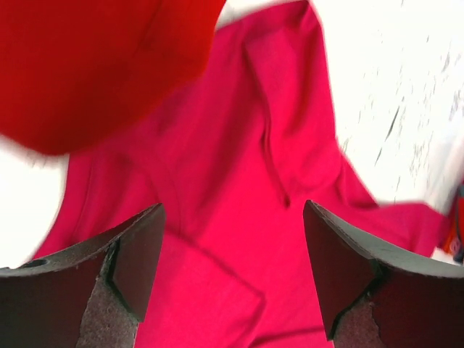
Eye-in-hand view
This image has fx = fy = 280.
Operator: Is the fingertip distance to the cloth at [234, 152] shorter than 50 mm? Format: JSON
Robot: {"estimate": false}
